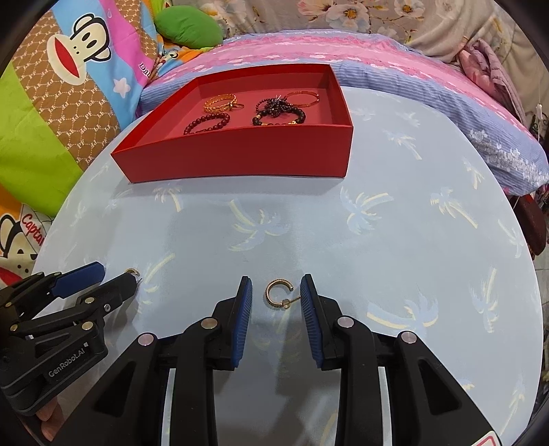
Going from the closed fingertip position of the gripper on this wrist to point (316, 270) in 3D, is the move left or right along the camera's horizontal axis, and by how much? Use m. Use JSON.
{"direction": "right", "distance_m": 0.024}

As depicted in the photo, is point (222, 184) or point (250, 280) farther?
point (222, 184)

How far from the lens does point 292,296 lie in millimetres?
122

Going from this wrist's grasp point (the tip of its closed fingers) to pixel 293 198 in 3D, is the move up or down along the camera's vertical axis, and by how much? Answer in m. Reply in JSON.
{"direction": "up", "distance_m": 0.062}

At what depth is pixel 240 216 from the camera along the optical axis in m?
0.16

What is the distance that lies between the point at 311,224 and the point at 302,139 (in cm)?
6.2

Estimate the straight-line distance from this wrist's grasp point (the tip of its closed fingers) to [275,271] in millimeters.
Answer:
11

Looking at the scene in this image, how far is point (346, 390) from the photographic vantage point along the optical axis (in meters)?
0.05

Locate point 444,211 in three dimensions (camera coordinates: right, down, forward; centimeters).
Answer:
(14.6, -1.7, 14.0)

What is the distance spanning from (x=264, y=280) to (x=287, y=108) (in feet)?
0.72

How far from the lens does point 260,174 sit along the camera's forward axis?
7.10 inches

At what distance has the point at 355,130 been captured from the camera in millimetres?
211

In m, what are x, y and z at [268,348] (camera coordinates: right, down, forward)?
(-0.004, 0.066, 0.107)

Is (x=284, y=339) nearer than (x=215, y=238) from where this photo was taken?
Yes

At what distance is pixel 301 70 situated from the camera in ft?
0.90

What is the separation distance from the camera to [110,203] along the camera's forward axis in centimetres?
19.8

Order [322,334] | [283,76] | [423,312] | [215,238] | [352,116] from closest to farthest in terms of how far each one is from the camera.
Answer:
1. [322,334]
2. [423,312]
3. [215,238]
4. [352,116]
5. [283,76]

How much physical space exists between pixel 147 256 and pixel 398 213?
20.3 centimetres

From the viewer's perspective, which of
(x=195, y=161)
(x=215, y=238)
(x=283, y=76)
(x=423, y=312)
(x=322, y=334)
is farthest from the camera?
(x=283, y=76)

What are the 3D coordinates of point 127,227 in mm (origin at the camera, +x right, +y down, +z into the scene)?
(-144, -3, 171)

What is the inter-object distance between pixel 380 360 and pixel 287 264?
0.08 meters

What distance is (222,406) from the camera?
8.8cm

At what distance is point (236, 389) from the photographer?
0.309ft

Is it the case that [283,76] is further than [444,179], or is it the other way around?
[283,76]

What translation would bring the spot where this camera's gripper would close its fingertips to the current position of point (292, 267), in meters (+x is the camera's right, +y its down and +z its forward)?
(0.010, -0.013, 0.004)

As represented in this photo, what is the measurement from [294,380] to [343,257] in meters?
0.08

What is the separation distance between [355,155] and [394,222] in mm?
80
